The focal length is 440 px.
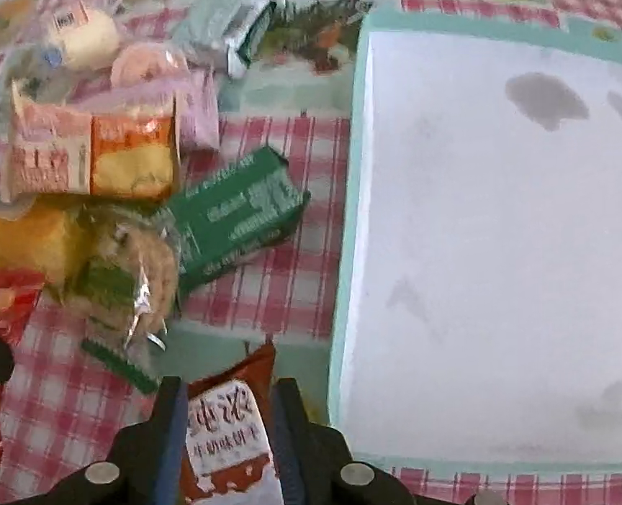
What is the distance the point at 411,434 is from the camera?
171 millimetres

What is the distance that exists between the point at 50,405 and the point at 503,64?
0.327 m

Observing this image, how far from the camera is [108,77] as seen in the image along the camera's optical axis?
11.41 inches

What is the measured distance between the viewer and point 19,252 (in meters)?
0.188

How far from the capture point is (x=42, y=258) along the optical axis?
0.615 feet

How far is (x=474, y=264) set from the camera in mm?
197

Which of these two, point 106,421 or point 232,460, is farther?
point 106,421

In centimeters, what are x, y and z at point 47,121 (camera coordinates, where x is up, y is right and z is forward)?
(6.4, -12.1, 17.6)

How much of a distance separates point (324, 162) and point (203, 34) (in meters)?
0.120

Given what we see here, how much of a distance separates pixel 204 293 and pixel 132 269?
1.96 inches

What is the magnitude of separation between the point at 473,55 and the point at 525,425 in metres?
0.206

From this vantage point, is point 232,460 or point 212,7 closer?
point 232,460

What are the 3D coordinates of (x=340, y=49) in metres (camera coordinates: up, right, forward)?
(0.130, 0.024, 0.266)

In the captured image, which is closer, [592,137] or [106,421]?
[106,421]

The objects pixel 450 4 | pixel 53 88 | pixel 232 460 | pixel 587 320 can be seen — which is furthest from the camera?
pixel 53 88

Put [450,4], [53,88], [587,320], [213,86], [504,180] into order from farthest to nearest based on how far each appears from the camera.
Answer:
[53,88] → [450,4] → [213,86] → [504,180] → [587,320]

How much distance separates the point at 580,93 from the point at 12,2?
0.581 m

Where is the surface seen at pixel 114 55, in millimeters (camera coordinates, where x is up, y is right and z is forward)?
(150, -139, 284)

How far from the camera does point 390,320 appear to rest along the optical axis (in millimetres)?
192

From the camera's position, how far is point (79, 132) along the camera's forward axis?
18.2cm

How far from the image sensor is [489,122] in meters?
0.227

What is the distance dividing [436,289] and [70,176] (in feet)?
0.593

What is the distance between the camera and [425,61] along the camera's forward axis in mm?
247
